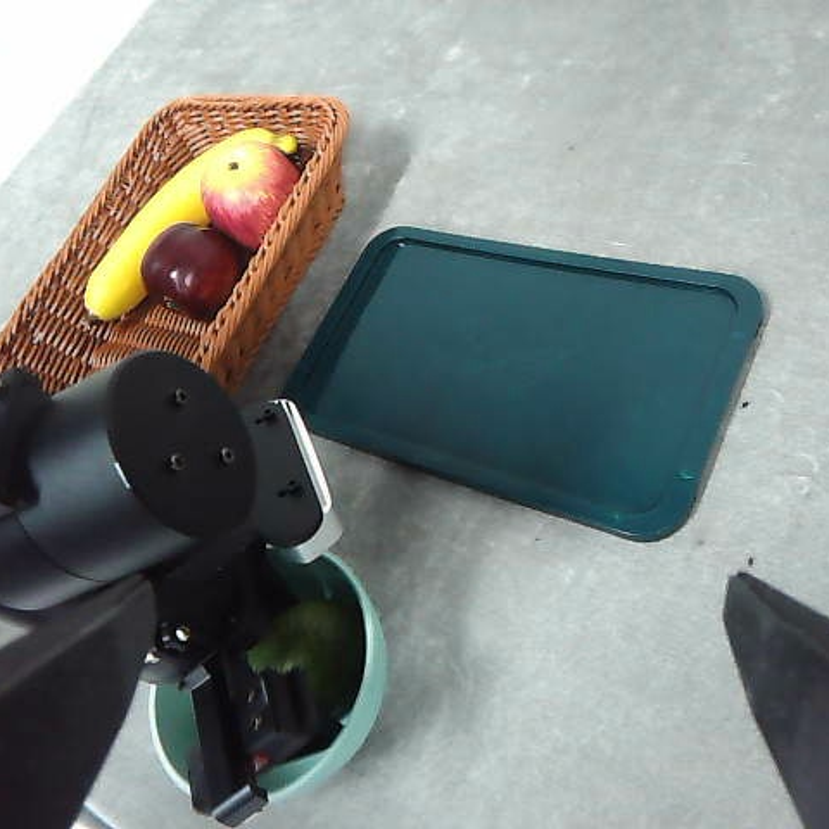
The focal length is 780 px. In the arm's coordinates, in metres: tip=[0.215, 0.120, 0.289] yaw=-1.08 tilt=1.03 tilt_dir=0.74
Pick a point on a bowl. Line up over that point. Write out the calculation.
Bowl: pixel (365, 684)
Going straight down, the gripper lands at: (677, 821)
Gap right in the image ≈ -0.112 m
Gap up in the image ≈ 0.047 m
Image right, in the arm's axes = (cos(yaw), sin(yaw)) = (cos(-1.08), sin(-1.08)) = (0.471, -0.882)
Image up, in the arm's axes = (-sin(yaw), cos(yaw)) = (0.882, 0.471)
Move = gap right × image right + gap up × image up = -0.112 × (0.471, -0.882) + 0.047 × (0.882, 0.471) = (-0.011, 0.121) m
New position = tip + move = (0.215, 0.120) + (-0.011, 0.121) = (0.204, 0.241) m
Distance to move = √((-0.011)² + 0.121²) = 0.121 m
Lined up to begin with (within 0.02 m)? 0.121 ≥ 0.02, so no
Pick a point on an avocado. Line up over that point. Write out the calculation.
Avocado: pixel (313, 636)
Going straight down, the gripper lands at: (677, 821)
Gap right in the image ≈ -0.140 m
Gap up in the image ≈ 0.071 m
Image right, in the arm's axes = (cos(yaw), sin(yaw)) = (cos(-1.08), sin(-1.08)) = (0.471, -0.882)
Image up, in the arm's axes = (-sin(yaw), cos(yaw)) = (0.882, 0.471)
Move = gap right × image right + gap up × image up = -0.140 × (0.471, -0.882) + 0.071 × (0.882, 0.471) = (-0.003, 0.157) m
New position = tip + move = (0.215, 0.120) + (-0.003, 0.157) = (0.212, 0.277) m
Distance to move = √((-0.003)² + 0.157²) = 0.157 m
Lined up to begin with (within 0.02 m)? 0.157 ≥ 0.02, so no
